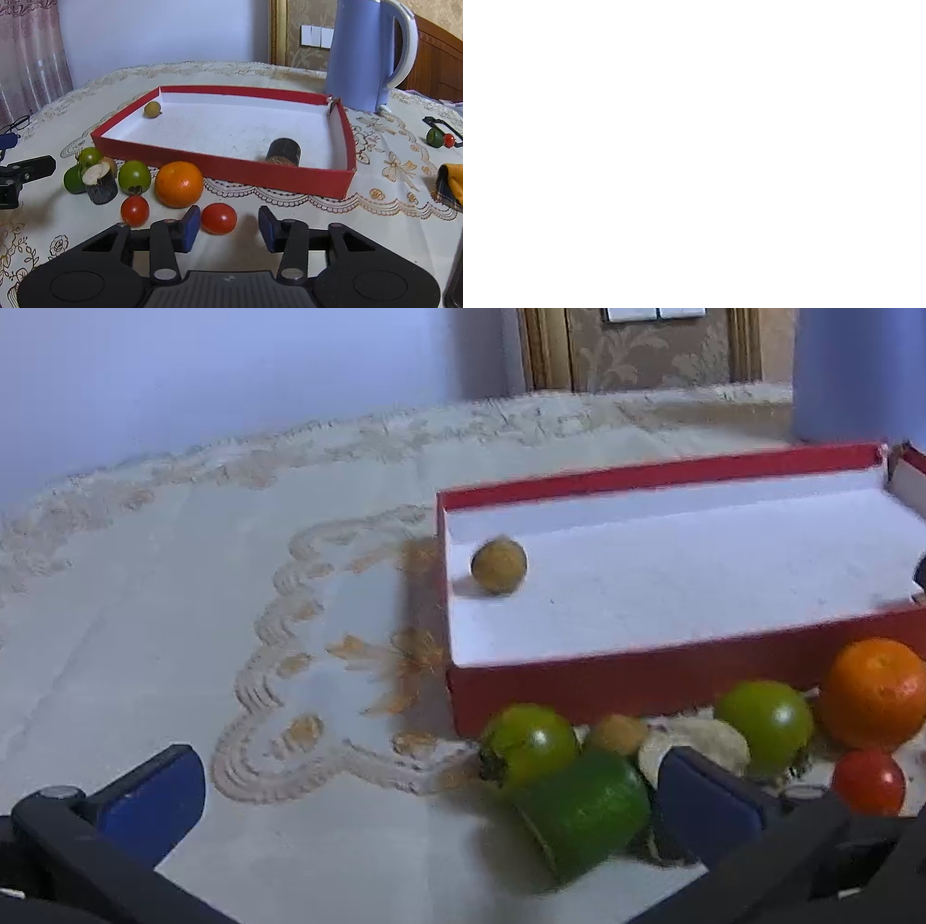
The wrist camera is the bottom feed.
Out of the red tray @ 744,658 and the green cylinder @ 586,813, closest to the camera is the green cylinder.
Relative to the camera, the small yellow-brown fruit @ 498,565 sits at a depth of 33.4 cm.
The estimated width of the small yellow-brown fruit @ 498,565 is 2.8 cm.
